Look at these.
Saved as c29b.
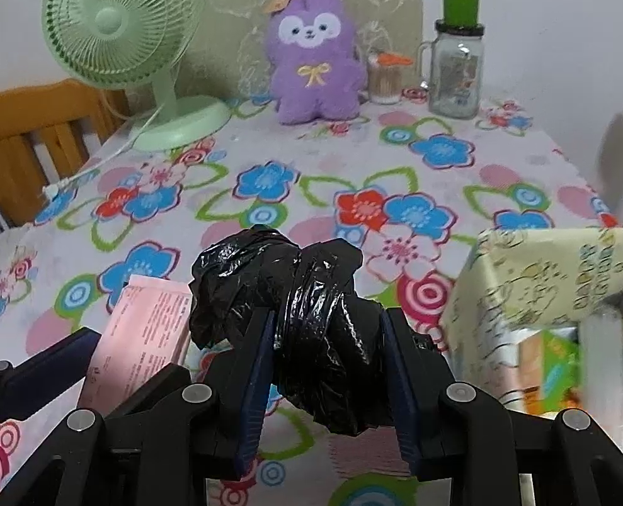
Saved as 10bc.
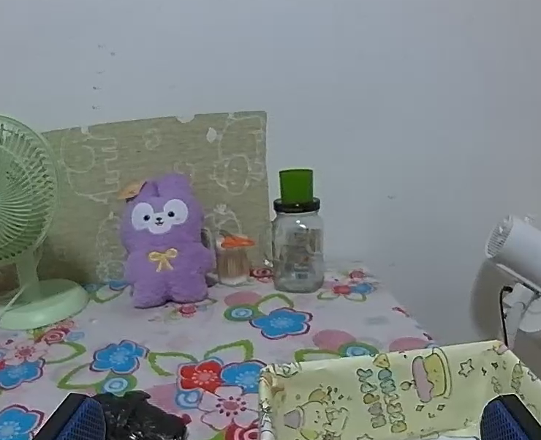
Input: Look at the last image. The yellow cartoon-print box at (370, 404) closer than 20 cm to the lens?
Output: no
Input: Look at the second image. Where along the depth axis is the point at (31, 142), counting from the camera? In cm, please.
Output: 54.8 cm
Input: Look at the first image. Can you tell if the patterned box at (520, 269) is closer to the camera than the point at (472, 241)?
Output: yes
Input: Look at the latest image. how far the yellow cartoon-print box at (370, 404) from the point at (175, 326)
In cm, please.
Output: 36.1 cm
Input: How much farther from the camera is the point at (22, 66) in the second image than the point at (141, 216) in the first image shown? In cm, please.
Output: 28.8 cm
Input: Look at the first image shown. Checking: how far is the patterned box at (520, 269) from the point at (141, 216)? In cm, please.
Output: 38.4 cm
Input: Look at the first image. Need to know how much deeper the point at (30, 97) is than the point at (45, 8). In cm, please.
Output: 27.0 cm
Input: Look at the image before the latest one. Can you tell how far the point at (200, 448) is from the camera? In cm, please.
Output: 7.0 cm
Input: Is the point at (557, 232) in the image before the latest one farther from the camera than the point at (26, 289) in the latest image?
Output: no
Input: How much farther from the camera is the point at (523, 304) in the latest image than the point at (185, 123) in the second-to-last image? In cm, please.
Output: 21.1 cm
